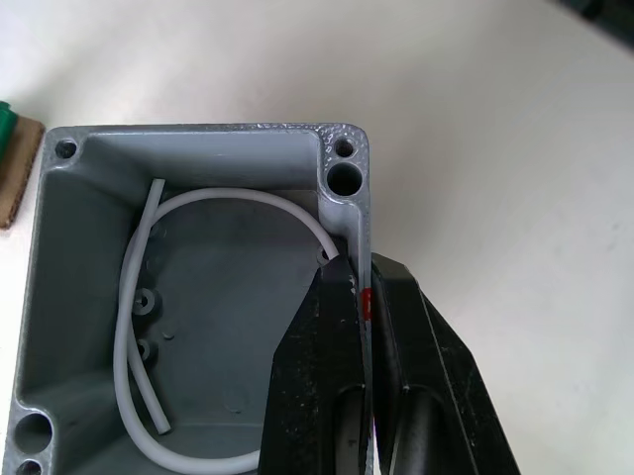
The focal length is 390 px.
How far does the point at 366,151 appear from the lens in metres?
0.08

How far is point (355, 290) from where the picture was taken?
79 mm

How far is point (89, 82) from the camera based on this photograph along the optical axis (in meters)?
0.15

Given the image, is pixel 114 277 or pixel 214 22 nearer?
pixel 114 277

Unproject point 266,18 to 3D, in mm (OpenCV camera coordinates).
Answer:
(-20, -87, 153)

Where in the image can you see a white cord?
(122, 341)

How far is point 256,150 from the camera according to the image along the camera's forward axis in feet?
0.30

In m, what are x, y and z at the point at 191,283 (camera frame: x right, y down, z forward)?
(-0.037, 0.014, 0.113)

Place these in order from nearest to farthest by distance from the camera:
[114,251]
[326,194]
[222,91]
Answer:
1. [326,194]
2. [114,251]
3. [222,91]

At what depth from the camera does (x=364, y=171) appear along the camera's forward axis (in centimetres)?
8.1

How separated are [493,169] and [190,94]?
11.6 cm

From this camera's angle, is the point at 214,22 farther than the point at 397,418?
Yes

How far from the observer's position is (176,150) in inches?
3.59

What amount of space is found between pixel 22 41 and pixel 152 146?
0.12 m

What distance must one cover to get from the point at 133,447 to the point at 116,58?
141 millimetres

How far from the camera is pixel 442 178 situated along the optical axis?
0.446ft

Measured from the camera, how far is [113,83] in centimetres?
15.2

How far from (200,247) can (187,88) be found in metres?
0.07
